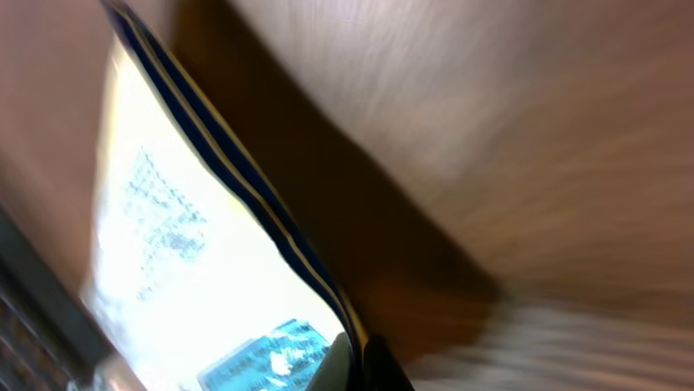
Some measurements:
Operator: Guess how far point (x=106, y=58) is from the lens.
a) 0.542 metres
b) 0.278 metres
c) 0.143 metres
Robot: c
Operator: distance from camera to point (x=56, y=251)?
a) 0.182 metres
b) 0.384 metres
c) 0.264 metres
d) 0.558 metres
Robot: b
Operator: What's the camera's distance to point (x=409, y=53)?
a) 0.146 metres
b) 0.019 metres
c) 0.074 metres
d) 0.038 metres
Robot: c
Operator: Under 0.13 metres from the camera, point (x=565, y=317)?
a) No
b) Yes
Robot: b
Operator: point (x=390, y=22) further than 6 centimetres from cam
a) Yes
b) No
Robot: a
